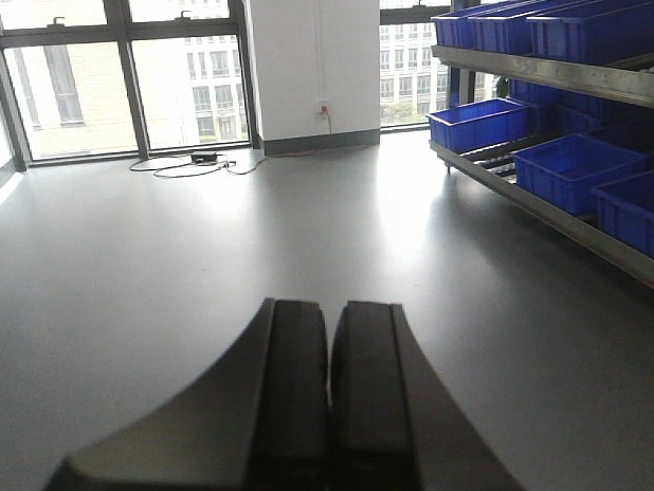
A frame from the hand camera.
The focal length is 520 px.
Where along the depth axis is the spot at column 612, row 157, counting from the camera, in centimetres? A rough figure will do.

198 centimetres

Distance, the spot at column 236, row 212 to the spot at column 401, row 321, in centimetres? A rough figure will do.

267 centimetres

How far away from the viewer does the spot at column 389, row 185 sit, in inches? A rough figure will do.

116 inches

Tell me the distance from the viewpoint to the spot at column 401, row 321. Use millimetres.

124 millimetres

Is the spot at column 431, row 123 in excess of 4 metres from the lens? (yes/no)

no

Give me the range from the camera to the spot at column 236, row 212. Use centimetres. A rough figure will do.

274 centimetres

